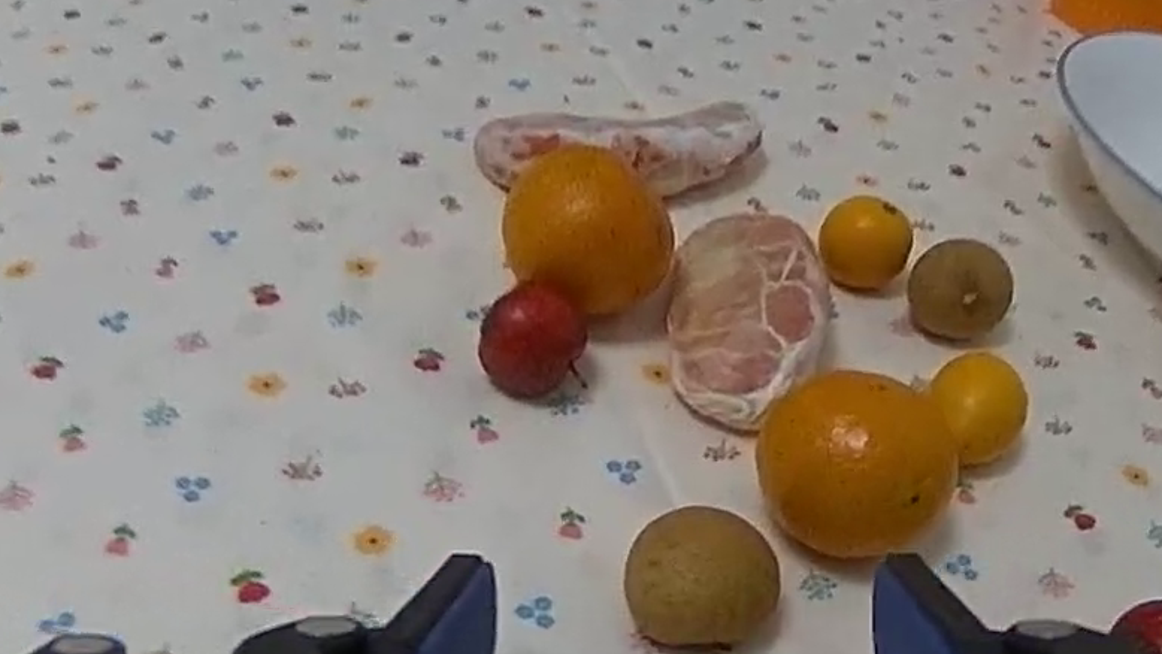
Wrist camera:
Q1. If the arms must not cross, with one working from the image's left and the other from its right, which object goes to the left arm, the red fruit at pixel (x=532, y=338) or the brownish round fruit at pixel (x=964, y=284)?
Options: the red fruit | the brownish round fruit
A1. the red fruit

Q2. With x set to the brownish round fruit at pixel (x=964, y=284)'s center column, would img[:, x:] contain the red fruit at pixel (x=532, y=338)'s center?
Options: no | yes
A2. no

